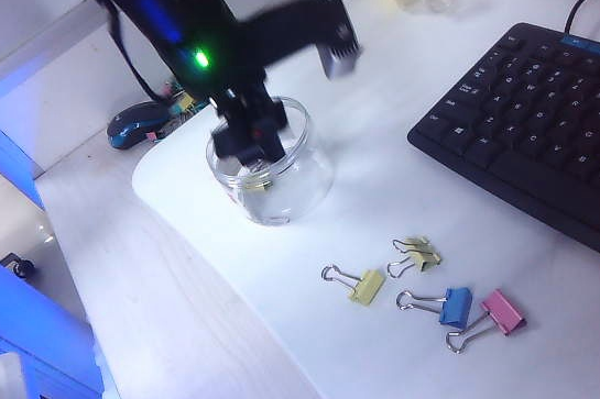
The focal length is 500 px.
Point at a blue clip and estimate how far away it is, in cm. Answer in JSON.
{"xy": [456, 301], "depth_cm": 33.6}
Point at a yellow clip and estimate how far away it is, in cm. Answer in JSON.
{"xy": [366, 289], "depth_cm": 37.1}
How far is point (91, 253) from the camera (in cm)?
62.9
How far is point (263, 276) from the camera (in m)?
0.426
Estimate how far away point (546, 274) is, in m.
0.331
